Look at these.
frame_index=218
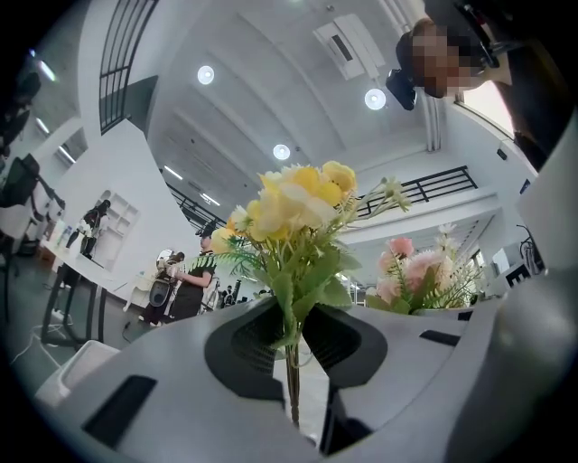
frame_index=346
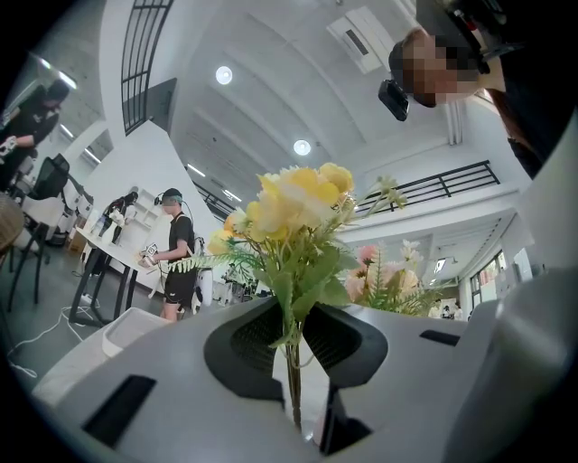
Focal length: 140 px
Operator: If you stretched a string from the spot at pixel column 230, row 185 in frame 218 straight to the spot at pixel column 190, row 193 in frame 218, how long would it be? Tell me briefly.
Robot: Somewhere around 2.49m.
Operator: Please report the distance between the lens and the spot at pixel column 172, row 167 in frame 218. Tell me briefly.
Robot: I'd say 4.96m.
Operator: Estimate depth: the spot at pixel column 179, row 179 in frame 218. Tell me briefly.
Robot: 5.39m from the camera.
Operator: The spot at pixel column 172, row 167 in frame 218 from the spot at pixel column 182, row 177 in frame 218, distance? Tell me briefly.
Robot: Straight line: 0.73m.
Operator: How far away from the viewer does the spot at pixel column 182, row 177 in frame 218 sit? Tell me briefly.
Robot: That's 5.45m.
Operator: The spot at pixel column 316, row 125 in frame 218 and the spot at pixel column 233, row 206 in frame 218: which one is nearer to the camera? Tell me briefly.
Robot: The spot at pixel column 316, row 125 in frame 218 is the nearer one.
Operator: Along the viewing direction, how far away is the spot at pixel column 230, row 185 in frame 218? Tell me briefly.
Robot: About 5.86m.
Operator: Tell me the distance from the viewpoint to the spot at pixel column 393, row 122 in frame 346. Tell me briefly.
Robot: Estimated at 2.70m.
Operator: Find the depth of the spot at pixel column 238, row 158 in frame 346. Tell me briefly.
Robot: It's about 5.21m away.
